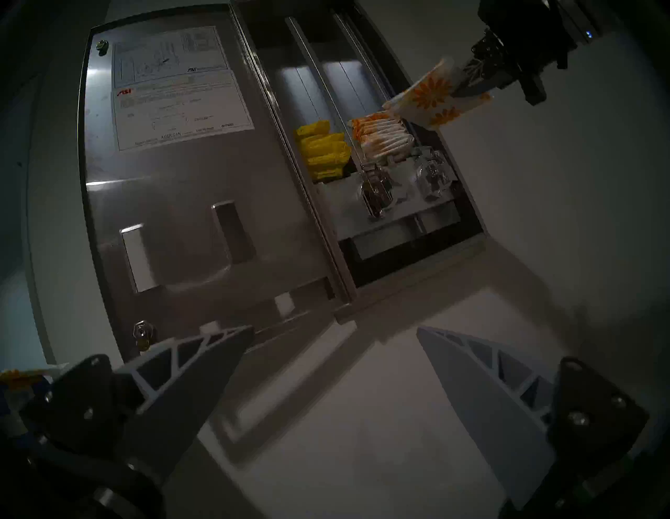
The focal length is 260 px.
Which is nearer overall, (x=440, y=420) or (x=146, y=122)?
(x=146, y=122)

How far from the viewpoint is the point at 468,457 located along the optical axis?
0.421 meters

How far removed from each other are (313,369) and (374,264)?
0.195 meters

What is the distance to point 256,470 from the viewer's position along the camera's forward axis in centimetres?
35.0

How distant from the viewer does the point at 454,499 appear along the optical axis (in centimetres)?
39.9

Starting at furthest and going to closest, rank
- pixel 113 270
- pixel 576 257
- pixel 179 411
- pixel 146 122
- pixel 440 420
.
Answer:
pixel 576 257 > pixel 440 420 > pixel 146 122 > pixel 113 270 > pixel 179 411

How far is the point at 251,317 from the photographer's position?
0.387m

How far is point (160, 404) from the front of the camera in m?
0.058

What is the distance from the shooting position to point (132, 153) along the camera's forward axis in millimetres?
313

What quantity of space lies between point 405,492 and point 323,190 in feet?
1.796

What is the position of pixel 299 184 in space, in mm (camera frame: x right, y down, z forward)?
(-56, -121, 401)

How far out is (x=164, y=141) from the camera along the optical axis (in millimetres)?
334

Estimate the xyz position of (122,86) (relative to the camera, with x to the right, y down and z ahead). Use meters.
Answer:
(-0.342, -0.280, 0.320)

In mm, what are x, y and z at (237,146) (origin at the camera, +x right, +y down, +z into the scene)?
(-149, -177, 376)

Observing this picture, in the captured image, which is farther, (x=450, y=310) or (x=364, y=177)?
(x=450, y=310)

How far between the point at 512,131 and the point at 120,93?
33.37 inches

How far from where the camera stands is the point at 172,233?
31.6 centimetres

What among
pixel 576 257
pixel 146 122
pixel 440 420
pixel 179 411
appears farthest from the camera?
pixel 576 257

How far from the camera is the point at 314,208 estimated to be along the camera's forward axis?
0.387 metres

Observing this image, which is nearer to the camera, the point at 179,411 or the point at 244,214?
the point at 179,411

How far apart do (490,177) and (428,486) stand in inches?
25.64

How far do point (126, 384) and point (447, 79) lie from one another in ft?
1.291

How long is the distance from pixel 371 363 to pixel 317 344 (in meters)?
0.097
